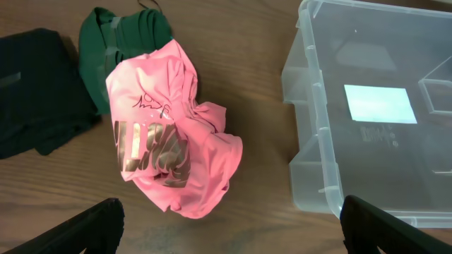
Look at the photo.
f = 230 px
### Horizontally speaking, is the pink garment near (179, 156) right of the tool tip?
No

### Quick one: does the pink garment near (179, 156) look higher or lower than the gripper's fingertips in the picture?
Higher

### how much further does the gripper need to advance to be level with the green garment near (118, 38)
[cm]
Roughly 29.9 cm

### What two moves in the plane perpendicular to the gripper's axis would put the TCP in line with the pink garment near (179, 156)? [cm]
Left 5.4 cm and down 7.3 cm

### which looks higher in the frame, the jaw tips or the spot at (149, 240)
The jaw tips

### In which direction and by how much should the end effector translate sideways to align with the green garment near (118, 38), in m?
Left 0.167 m

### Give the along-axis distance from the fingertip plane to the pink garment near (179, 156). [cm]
Roughly 15.0 cm

